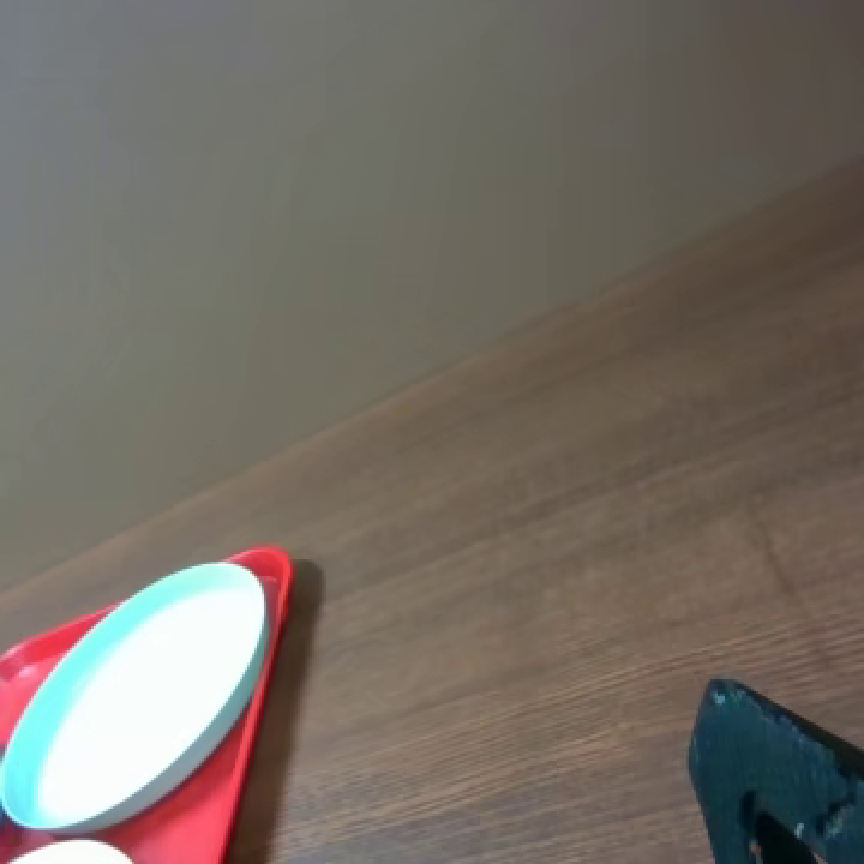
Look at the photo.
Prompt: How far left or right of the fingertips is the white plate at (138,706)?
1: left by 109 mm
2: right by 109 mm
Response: 1

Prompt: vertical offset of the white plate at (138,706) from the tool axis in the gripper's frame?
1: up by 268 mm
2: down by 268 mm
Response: 2

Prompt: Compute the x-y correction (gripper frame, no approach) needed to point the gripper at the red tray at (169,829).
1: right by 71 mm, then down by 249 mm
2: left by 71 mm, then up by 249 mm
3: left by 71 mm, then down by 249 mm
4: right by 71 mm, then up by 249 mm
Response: 3

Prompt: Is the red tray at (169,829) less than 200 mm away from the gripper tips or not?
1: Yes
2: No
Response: 2

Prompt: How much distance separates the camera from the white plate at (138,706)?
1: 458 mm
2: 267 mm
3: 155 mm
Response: 1

